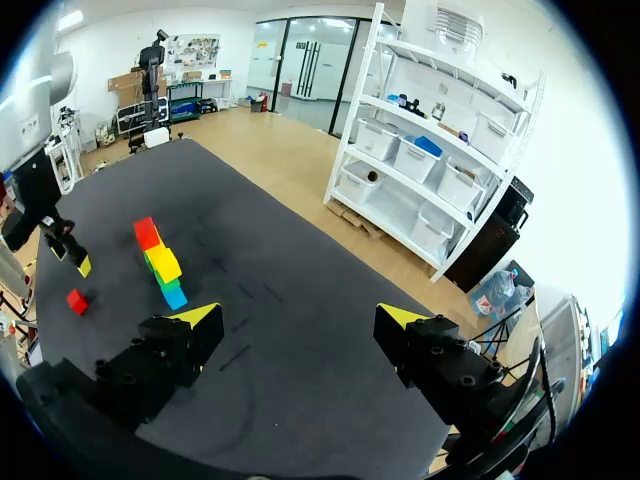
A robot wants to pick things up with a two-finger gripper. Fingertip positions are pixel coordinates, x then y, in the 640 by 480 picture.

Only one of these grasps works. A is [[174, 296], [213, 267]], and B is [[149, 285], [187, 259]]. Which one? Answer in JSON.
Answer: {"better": "B", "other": "misses"}

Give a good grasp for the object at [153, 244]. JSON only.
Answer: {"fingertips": [[134, 261], [173, 236]]}

